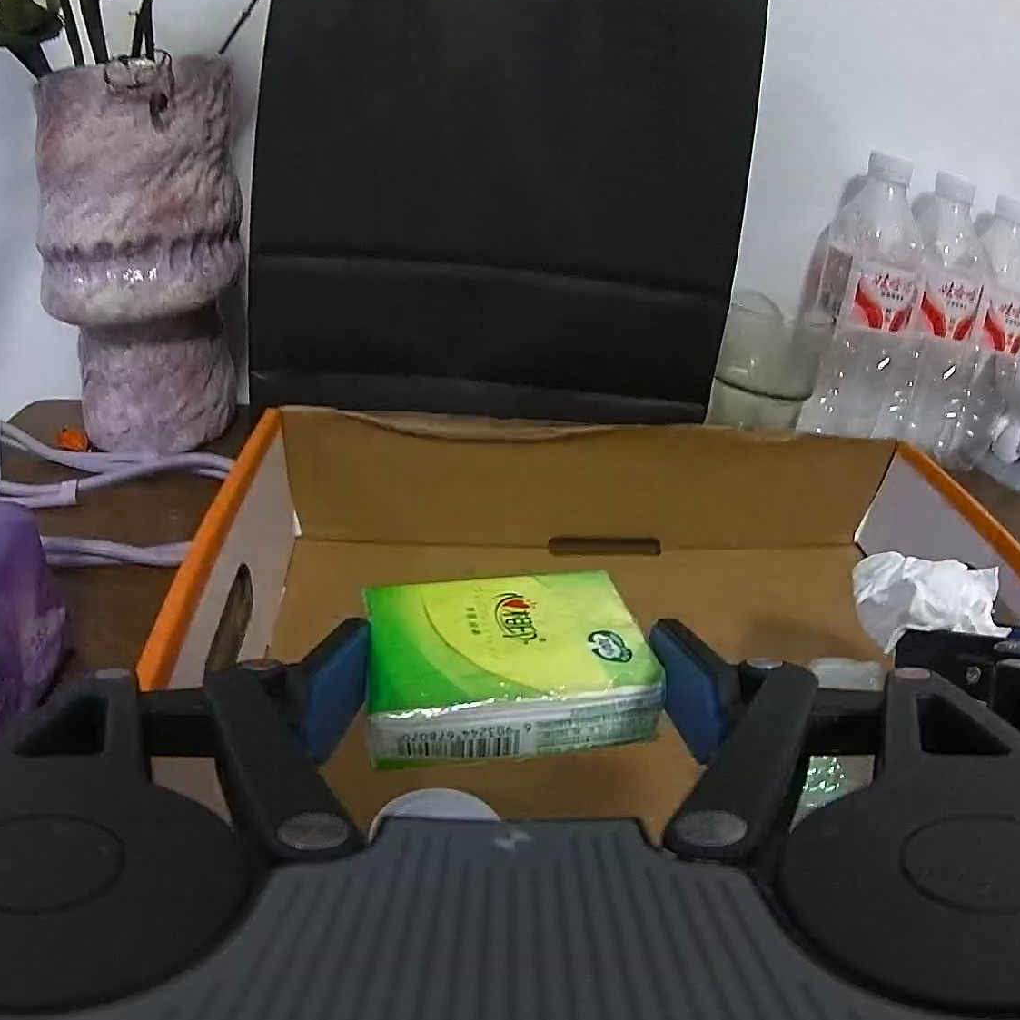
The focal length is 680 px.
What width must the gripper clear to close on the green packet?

approx. 5.9cm

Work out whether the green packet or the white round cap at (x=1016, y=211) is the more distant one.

the white round cap

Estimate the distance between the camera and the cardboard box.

approx. 34.4cm

